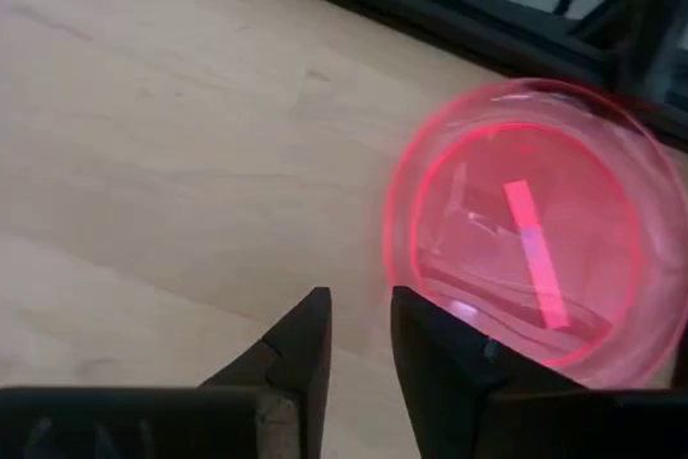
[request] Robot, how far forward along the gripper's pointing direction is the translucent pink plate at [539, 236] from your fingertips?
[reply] approximately 8.5 cm
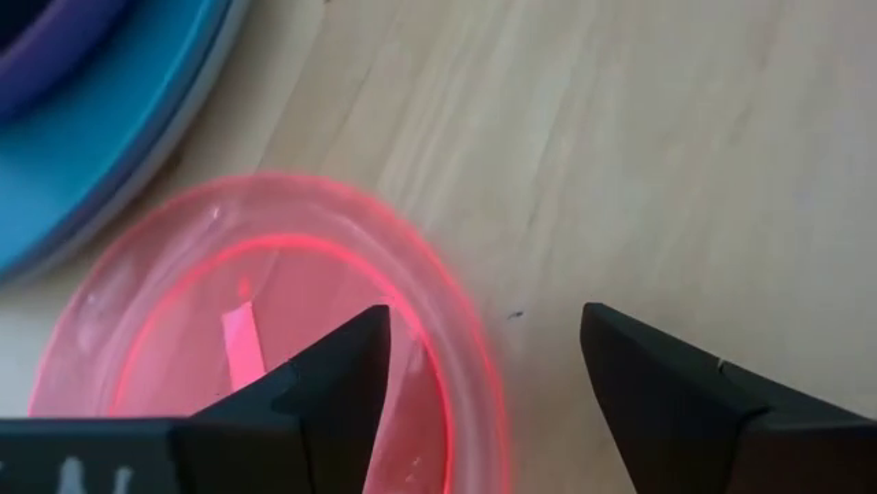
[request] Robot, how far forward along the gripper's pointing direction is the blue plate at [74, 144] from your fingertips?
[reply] approximately 6.7 cm
